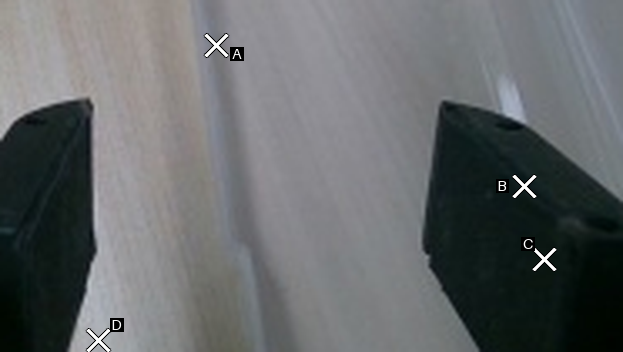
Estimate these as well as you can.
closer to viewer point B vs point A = point B
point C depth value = 8 centimeters
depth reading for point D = 15 centimeters
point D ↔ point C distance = 10 centimeters
